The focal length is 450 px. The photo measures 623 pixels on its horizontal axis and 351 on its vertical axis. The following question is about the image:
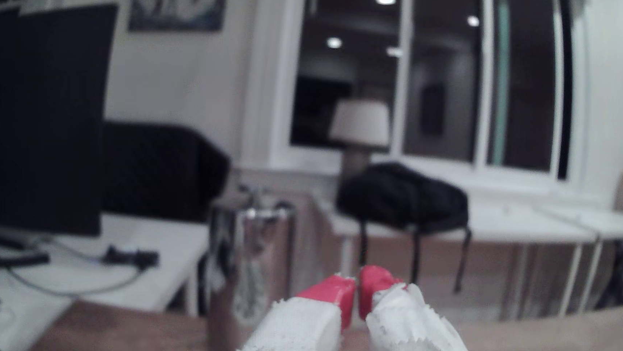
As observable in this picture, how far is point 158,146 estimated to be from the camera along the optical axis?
1411 mm

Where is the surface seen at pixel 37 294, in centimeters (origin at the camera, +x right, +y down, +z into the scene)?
(-37.8, 16.0, 47.9)

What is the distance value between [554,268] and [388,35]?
123.2 cm

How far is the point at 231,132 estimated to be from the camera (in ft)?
5.621

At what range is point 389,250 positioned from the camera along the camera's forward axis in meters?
1.630

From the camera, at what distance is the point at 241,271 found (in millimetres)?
422

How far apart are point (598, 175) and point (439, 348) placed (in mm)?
2191

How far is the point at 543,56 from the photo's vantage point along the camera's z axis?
1767 mm

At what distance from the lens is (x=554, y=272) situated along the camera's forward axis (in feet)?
5.420

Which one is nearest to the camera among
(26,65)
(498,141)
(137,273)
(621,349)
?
(621,349)

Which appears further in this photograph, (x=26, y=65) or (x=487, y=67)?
(x=487, y=67)

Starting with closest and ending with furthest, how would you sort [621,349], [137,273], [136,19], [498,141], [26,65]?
[621,349] < [26,65] < [137,273] < [136,19] < [498,141]

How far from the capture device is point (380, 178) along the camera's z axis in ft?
3.827

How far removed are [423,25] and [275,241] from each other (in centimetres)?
155.8

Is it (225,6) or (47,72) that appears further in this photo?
(225,6)

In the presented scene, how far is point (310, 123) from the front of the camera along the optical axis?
1761 mm

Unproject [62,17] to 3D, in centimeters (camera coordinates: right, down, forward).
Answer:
(-36.2, -23.2, 50.6)

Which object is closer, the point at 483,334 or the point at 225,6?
the point at 483,334

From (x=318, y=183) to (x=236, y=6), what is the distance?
77.9 cm

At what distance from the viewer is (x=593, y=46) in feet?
5.493

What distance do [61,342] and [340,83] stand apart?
151.5 centimetres

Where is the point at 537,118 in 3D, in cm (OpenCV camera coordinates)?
(104.2, -26.9, 181.3)

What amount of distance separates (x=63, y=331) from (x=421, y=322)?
478 millimetres
